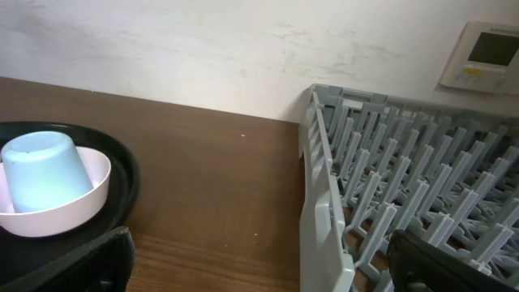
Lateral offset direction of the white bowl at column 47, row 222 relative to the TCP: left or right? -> Should be left.
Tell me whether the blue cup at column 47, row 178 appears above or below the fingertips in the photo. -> In the photo, the blue cup at column 47, row 178 is above the fingertips.
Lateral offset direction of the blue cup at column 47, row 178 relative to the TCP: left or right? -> Should be left.
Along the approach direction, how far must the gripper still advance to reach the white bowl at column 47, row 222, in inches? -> 5.3 inches more.
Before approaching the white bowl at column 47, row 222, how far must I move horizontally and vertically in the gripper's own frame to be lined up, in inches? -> You'd move 8.5 inches to the left and 4.4 inches down.
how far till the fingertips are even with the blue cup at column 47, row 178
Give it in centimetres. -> About 14.9 centimetres along the axis.
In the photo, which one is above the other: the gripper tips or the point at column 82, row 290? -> The gripper tips appear above the point at column 82, row 290 in the photo.
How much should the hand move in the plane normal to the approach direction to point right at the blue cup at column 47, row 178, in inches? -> To center the blue cup at column 47, row 178 on the tool axis, the gripper moves 8.3 inches to the left and 2.6 inches down.
